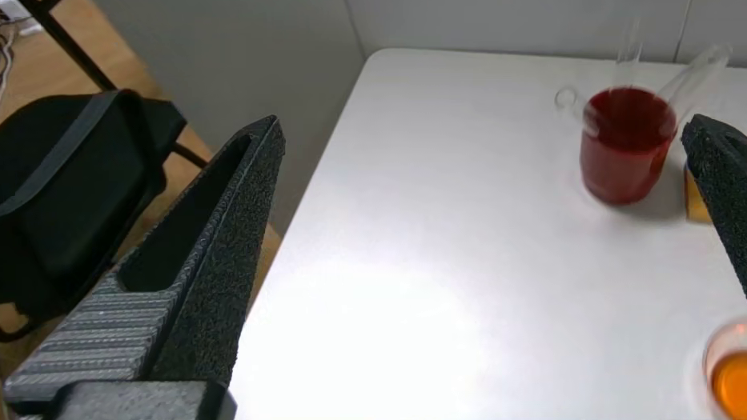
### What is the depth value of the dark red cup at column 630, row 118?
49.5 cm.

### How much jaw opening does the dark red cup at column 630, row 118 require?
7.1 cm.

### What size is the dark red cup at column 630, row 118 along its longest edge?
11.1 cm.

